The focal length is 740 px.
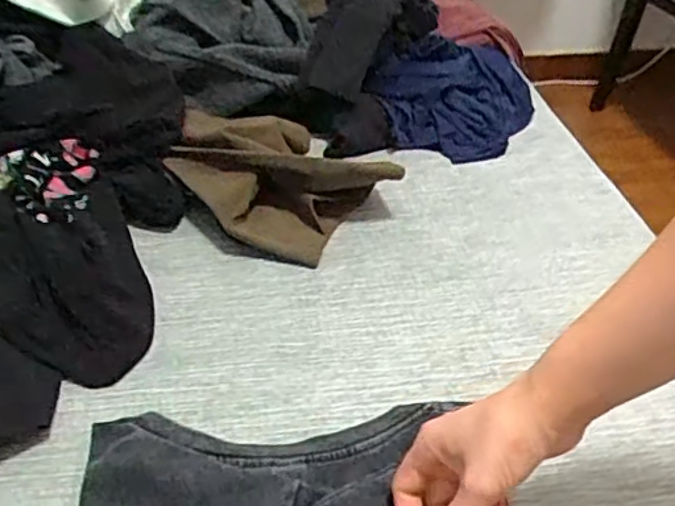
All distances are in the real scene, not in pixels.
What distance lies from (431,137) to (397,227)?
0.174m

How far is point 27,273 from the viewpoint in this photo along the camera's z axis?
62.7cm

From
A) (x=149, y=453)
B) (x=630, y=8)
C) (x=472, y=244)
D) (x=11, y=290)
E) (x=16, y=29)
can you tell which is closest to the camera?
(x=149, y=453)

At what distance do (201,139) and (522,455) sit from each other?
499 mm

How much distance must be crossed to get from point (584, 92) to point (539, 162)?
124.0 centimetres

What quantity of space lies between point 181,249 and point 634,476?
0.442m

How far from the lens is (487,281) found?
0.686 meters

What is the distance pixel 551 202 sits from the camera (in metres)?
0.798

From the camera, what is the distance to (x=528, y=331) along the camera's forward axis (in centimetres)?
62.8

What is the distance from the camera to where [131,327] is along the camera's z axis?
620 millimetres

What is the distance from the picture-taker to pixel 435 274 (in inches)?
27.30

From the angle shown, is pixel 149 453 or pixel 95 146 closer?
pixel 149 453

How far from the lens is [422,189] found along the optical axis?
2.624 feet

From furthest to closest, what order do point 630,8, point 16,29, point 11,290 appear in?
point 630,8 > point 16,29 > point 11,290

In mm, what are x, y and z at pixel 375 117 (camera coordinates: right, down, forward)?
(44, -158, 862)

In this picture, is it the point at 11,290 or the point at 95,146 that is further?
the point at 95,146

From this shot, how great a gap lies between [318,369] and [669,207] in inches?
48.38

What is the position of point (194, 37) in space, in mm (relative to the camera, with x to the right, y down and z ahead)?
(-163, -246, 844)

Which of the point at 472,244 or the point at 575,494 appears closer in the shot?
the point at 575,494

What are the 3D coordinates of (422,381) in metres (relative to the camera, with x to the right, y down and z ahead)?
(0.067, 0.102, 0.584)

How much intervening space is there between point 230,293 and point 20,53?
49.4cm

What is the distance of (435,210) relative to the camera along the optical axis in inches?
30.54

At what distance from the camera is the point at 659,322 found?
1.234 feet
